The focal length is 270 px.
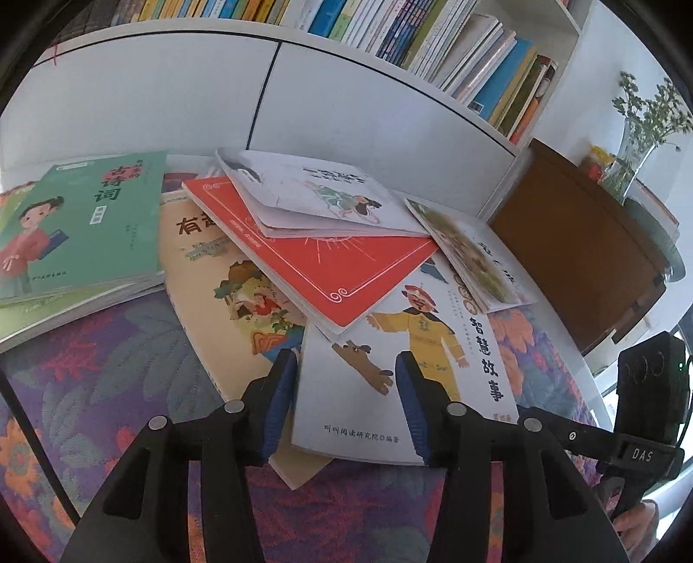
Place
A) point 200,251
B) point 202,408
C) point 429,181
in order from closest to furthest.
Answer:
point 202,408 → point 200,251 → point 429,181

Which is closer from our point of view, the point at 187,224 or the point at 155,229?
the point at 155,229

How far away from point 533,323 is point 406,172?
0.298m

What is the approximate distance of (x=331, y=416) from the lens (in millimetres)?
105

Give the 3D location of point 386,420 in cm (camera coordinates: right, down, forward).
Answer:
(1.9, 6.1, 11.3)

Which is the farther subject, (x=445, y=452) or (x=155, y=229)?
(x=155, y=229)

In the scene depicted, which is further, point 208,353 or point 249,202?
point 249,202

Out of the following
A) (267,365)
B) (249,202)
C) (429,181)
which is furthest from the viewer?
(429,181)

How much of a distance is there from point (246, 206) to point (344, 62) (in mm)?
244

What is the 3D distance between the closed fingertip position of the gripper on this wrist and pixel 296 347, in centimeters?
2.5

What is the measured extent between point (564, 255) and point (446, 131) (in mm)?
306

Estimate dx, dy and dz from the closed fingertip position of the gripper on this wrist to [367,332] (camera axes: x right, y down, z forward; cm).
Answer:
(1.3, -1.1, 1.7)

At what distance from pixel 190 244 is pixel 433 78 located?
0.426 m

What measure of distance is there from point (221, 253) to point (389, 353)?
11.9 cm

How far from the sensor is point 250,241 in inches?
5.87

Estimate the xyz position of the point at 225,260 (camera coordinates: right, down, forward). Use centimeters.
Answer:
(-7.4, -1.8, 15.4)

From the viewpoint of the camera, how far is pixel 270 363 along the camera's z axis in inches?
4.82

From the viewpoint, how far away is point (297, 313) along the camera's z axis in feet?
0.485

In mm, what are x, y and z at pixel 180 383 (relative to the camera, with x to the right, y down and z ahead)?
(-76, 44, 101)

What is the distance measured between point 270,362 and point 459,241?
272 millimetres

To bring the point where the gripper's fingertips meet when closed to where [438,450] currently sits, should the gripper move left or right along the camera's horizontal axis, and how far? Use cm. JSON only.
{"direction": "right", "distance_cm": 2.7}

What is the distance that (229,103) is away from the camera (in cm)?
24.4

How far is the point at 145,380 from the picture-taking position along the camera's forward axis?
93 millimetres

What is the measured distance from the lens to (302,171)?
25.5 centimetres

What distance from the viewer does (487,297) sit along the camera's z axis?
23.9 cm

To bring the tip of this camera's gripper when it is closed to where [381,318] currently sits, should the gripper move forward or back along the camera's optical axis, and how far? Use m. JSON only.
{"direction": "forward", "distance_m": 0.030}

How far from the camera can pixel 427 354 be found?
0.157m
